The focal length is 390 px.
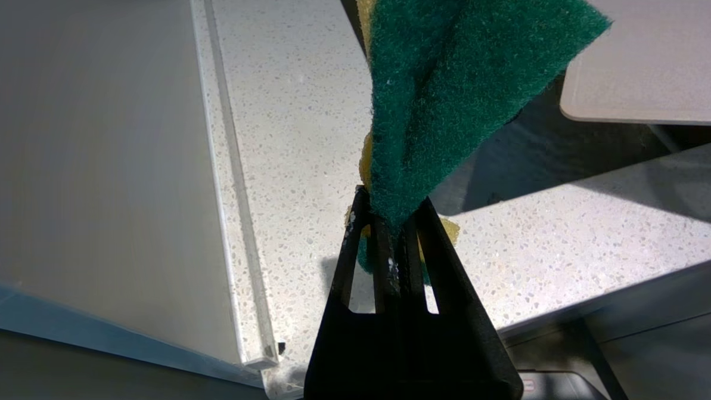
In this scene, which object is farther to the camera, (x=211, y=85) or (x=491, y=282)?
(x=211, y=85)

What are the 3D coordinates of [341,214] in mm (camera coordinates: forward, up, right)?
(335, -13, -12)

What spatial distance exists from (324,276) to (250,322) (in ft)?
0.219

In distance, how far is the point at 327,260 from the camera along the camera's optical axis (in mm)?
318

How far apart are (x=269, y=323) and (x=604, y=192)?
0.307 m

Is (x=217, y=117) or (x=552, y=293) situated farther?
(x=217, y=117)

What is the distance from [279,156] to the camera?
375 mm

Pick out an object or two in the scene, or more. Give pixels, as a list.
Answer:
- soft sponge [444,80]

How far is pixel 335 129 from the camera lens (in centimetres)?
39.0

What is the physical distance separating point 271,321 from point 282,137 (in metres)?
0.180

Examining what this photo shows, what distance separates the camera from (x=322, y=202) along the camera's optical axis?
34.7 cm

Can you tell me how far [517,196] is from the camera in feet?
1.150

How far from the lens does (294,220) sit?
1.112 feet

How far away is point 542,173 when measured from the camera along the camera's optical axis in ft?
1.186

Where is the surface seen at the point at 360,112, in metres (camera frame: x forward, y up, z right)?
(0.401, 0.090, 0.005)

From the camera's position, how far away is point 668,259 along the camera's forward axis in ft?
1.013

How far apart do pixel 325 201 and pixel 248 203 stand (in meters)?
0.069
